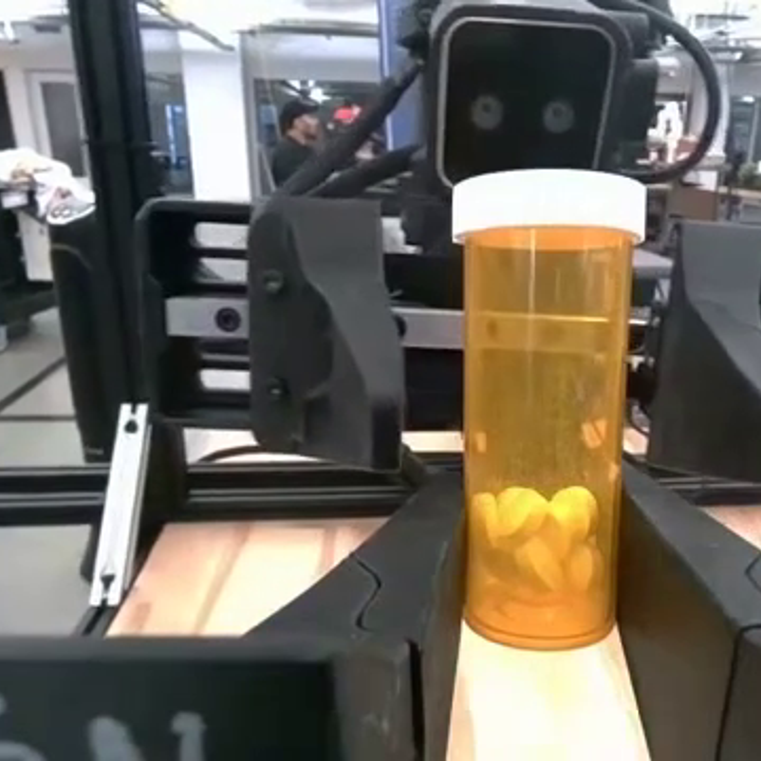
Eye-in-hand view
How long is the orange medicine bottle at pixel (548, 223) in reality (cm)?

Around 6.3 centimeters

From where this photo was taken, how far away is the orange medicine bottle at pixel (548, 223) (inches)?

Around 3.4 inches

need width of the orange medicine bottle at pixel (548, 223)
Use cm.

Around 2.1 centimeters

